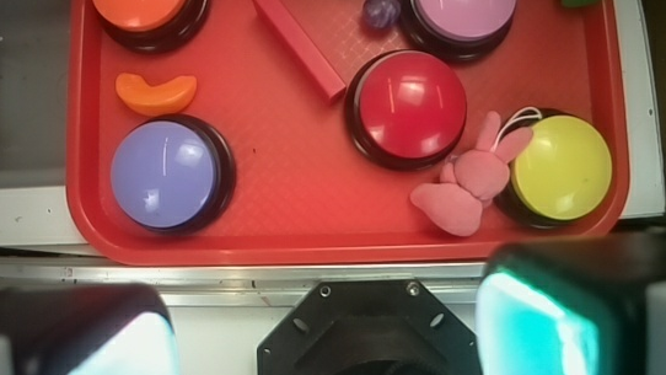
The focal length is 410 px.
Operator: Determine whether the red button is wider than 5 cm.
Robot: Yep
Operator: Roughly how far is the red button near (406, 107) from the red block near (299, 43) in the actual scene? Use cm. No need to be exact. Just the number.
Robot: 9
